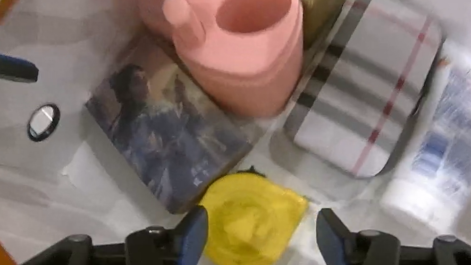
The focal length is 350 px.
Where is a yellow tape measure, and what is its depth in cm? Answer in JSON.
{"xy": [249, 230], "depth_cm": 17.1}
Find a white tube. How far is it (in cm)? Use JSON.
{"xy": [452, 135], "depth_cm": 17.6}
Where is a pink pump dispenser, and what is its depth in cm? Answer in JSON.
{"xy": [240, 40], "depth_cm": 13.2}
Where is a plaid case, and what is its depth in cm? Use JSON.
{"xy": [368, 83], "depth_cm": 17.7}
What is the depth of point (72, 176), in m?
0.195
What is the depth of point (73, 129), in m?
0.181
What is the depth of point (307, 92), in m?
0.180
